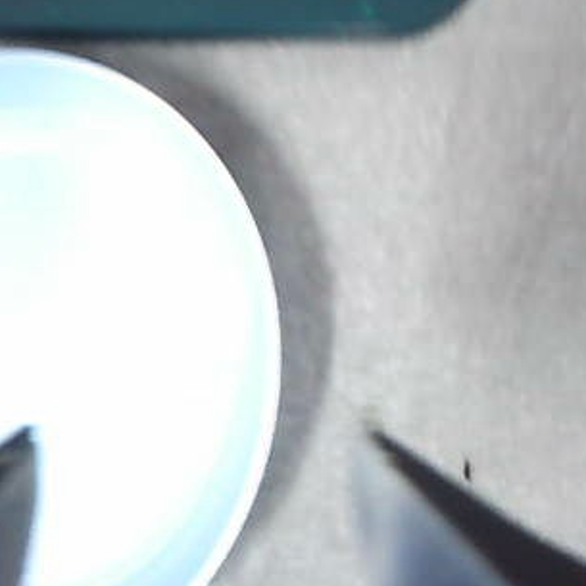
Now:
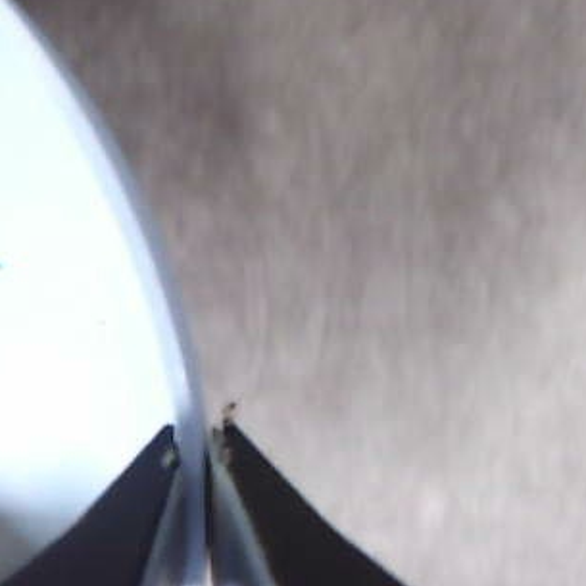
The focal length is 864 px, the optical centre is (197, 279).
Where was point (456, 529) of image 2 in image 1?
[277, 583]
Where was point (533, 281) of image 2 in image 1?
[353, 367]
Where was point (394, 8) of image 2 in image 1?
[260, 141]
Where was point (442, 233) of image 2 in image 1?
[284, 323]
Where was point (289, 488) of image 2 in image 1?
on the gripper
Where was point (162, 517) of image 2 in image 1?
on the gripper
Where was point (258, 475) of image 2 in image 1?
on the gripper
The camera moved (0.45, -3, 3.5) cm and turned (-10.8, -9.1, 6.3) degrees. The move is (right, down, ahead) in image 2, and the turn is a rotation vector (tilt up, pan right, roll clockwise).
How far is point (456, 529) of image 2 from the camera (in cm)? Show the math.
Same point in image 1: (277, 583)
Lens distortion: small
Without the rotation = (277, 583) rotated by (10.8, 9.1, -6.3) degrees = (436, 398)
Disparity in y = 398 − 529 = -131 px
Pixels from centre = 398 − 279 = 119 px
Depth = (focal length × move down − pixels from centre × move ahead) / disparity = (864 × (-3) − 119 × 3.5) / (-131) = (-2592 − 416.5) / (-131) = -3008.5 / (-131) = 23.0 cm
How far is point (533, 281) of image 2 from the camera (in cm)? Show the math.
Same point in image 1: (353, 367)
Lens distortion: small
Without the rotation = (353, 367) rotated by (10.8, 9.1, -6.3) degrees = (500, 178)
Disparity in y = 178 − 281 = -103 px
Pixels from centre = 178 − 279 = -101 px
Depth = (focal length × move down − pixels from centre × move ahead) / disparity = (864 × (-3) − (-101) × 3.5) / (-103) = (-2592 − (-353.5)) / (-103) = -2238.5 / (-103) = 21.7 cm
